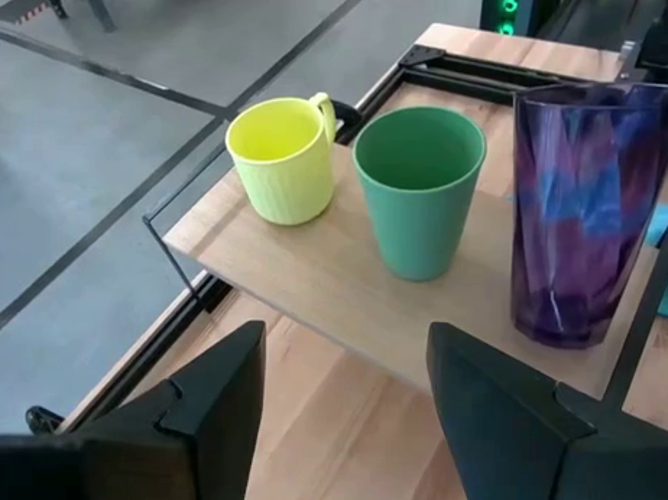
(1) Estimate the small green cup at (420,146)'s real width, not how big it looks in the image.
Solution: 0.08 m
(2) The small green cup at (420,146), length end to end?
Solution: 0.12 m
(3) 0.1 m wide hole, the yellow handled mug at (282,132) pass or not
Solution: yes
(4) What distance is there between the yellow handled mug at (282,132) and the small green cup at (420,146)?
Solution: 0.14 m
